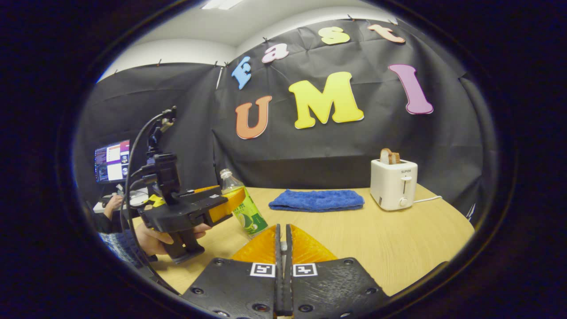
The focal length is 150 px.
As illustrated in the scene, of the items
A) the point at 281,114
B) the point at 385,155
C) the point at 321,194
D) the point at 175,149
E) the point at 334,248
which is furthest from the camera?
the point at 175,149

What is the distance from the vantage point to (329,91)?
23.46 inches

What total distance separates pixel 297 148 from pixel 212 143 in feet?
2.646

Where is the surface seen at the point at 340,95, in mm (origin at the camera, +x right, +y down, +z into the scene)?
(261, -369, 567)

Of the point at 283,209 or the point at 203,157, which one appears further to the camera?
the point at 203,157

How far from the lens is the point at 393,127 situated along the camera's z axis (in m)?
0.448

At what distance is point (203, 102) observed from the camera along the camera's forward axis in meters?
1.052

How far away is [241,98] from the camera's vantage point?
0.943 meters

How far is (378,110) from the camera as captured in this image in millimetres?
474

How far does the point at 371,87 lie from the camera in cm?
47.0

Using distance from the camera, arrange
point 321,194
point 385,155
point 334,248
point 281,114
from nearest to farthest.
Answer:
point 334,248 < point 385,155 < point 321,194 < point 281,114

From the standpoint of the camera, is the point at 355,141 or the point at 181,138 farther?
the point at 181,138

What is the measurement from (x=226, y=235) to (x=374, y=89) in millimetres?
852

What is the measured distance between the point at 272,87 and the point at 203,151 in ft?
2.590

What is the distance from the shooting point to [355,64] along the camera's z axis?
48.7 centimetres

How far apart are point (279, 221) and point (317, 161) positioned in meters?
0.364

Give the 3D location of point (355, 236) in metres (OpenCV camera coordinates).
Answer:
(0.167, 0.201, 0.268)

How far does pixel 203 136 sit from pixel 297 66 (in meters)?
0.962

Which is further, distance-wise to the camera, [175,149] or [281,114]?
[175,149]

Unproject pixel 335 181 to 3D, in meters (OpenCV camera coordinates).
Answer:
(0.232, 0.099, 0.627)

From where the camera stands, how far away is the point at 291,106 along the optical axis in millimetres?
722

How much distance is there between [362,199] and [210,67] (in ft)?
6.081

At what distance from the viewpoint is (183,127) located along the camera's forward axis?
0.942m
